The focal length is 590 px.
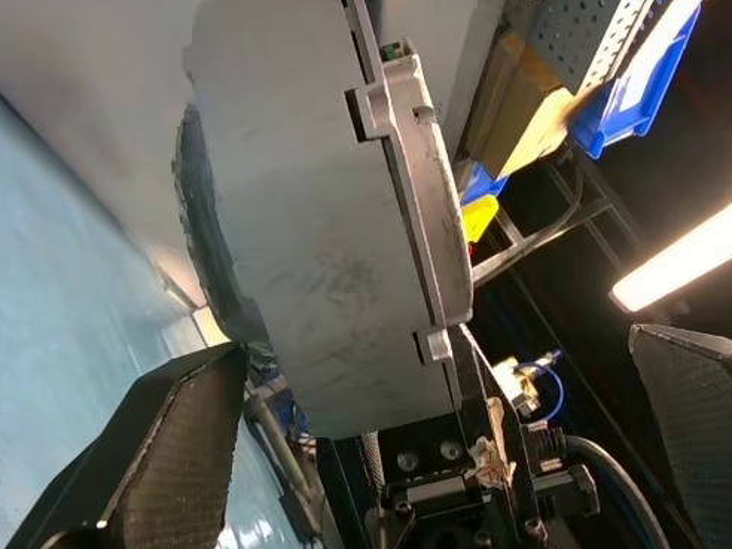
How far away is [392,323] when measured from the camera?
0.094 metres

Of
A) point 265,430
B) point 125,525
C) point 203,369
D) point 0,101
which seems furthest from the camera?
point 265,430

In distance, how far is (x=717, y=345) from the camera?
0.272ft

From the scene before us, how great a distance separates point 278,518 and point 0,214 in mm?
516

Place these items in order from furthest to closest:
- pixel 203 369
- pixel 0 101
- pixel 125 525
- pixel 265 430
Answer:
pixel 265 430
pixel 0 101
pixel 203 369
pixel 125 525

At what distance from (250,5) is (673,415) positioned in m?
0.096

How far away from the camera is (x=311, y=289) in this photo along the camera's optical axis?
0.299ft

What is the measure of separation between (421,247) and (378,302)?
0.036 ft

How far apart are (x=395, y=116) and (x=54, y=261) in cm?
41.0

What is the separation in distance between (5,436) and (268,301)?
221 millimetres

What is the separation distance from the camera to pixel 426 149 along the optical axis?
0.093 m

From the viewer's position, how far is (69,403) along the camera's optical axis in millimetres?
329

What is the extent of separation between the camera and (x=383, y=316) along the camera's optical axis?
94mm

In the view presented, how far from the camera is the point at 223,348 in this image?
0.095m

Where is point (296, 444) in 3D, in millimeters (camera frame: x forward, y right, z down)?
(939, -109, 269)

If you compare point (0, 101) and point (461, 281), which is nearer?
point (461, 281)

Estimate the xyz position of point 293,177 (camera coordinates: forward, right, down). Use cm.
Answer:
(8.6, -1.0, -1.4)

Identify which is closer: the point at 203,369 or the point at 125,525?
the point at 125,525

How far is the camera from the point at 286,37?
0.306ft

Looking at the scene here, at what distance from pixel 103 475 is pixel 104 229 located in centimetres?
62.1

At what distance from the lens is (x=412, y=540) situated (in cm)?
15.2

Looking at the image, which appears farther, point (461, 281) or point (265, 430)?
point (265, 430)

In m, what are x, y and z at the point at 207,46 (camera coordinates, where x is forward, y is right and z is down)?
(0.095, -0.025, -0.037)
